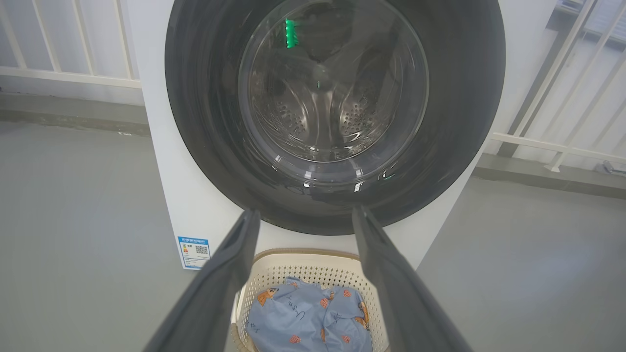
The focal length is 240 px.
The distance from the surface at (x=319, y=231) to the surface at (x=237, y=149) is 0.212 metres.
The camera's distance to the surface at (x=237, y=149) comes out to 0.397 metres.
Of the surface at (x=515, y=268) and the surface at (x=469, y=139), the more remote from the camera is the surface at (x=515, y=268).
The camera's distance to the surface at (x=453, y=154) comes out to 0.377 metres.
From the lens, the surface at (x=453, y=271) is about 0.702 metres away.
The image puts the surface at (x=319, y=231) at a depth of 0.460 metres.
